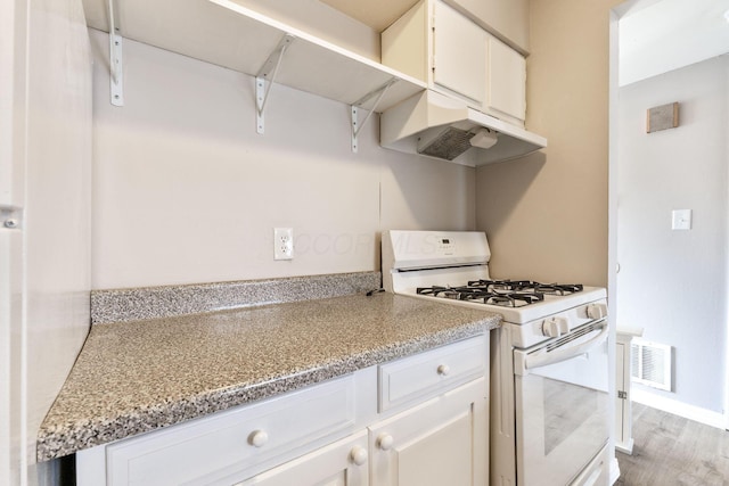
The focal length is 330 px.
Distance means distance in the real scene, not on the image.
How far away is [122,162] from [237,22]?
0.51 meters

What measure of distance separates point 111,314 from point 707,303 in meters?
3.01

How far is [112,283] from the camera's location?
0.92m

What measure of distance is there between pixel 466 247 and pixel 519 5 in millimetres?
1229

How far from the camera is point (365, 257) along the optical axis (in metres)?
1.45

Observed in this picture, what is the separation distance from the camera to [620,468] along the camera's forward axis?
5.24ft

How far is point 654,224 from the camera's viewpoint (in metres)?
2.21

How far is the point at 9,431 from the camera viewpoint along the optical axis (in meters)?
0.31

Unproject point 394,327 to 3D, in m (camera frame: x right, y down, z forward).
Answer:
(0.08, 0.22, 0.87)

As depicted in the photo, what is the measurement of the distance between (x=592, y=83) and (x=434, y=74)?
76 centimetres

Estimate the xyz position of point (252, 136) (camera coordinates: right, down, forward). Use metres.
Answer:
(-0.40, -0.38, 1.16)

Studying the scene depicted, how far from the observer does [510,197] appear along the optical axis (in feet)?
5.72

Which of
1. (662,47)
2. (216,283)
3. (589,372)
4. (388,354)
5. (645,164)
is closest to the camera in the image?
(388,354)

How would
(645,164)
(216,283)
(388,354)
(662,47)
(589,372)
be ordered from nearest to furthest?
(388,354), (216,283), (589,372), (662,47), (645,164)

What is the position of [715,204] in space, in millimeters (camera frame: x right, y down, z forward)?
(2107, -232, 1955)

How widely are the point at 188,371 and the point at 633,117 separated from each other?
304cm

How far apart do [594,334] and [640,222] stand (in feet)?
4.98

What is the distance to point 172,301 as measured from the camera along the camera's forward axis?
976 mm

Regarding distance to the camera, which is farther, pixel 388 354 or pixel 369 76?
pixel 369 76

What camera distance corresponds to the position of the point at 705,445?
175 cm

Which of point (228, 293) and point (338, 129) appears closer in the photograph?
point (228, 293)

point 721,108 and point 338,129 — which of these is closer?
point 338,129

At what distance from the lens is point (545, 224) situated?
160 cm
